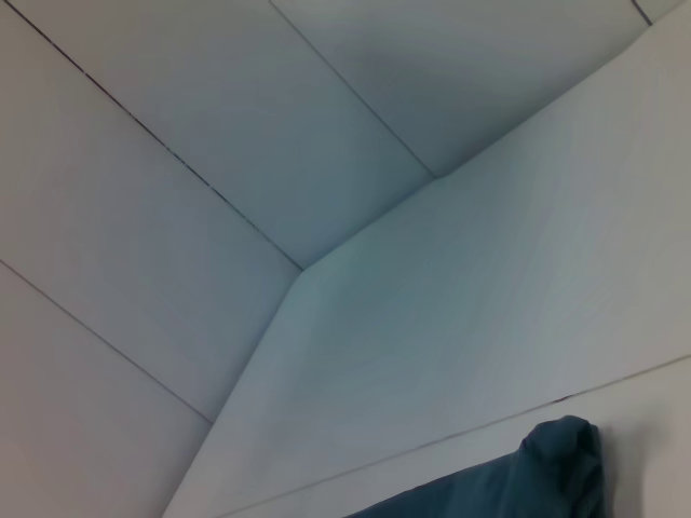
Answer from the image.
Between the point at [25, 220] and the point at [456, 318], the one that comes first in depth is the point at [456, 318].
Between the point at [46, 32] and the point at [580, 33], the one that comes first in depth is the point at [580, 33].
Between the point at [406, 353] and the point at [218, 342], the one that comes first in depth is the point at [406, 353].
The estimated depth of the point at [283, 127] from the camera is 109.3 centimeters.
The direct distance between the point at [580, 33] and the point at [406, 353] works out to 50.0 centimeters.
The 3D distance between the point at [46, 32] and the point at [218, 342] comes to 57.9 centimeters.
